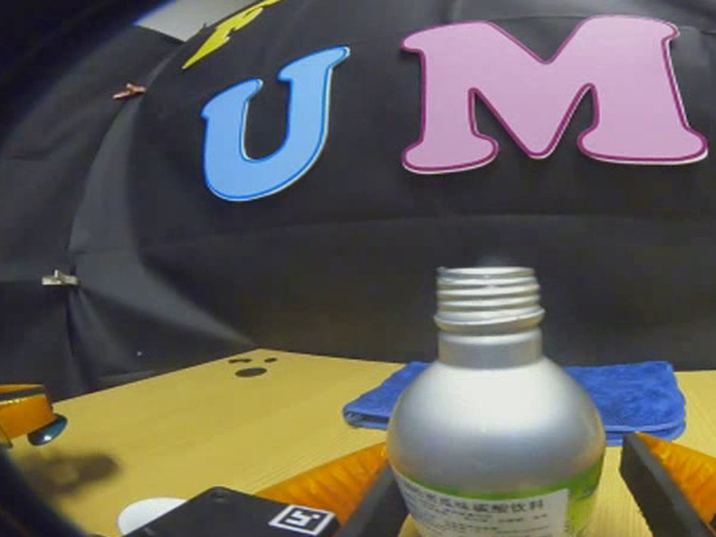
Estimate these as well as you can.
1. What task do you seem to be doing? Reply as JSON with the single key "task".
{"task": "grasping a silver bottle on the table"}
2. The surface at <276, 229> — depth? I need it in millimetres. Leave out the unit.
576
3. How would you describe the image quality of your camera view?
Slightly soft, with wide-angle distortion
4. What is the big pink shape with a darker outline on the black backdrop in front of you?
It is a cutout of the letter M.
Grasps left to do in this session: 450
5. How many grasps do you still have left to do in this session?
I have 450 grasps left to do in this session.
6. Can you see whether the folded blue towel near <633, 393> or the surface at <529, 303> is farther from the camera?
folded blue towel near <633, 393>
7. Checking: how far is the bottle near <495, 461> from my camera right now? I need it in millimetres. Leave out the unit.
83
